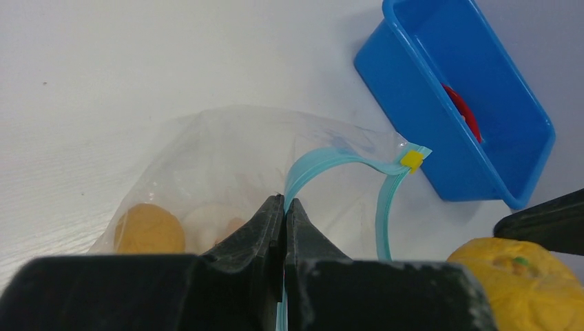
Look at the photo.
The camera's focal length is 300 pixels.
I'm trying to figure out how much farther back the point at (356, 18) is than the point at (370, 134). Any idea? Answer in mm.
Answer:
Approx. 86 mm.
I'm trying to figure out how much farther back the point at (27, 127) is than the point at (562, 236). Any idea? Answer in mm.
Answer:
Approx. 148 mm.
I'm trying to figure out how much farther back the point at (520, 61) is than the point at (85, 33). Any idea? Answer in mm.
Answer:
Approx. 301 mm.
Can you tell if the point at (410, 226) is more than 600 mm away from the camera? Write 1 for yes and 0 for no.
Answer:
0
